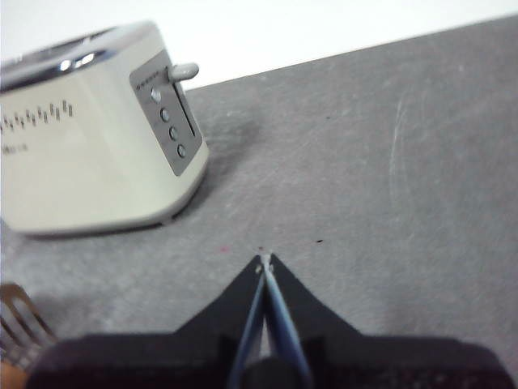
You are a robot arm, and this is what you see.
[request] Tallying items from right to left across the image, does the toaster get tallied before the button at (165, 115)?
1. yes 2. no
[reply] 2.
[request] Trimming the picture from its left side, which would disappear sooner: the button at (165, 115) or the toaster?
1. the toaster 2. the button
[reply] 1.
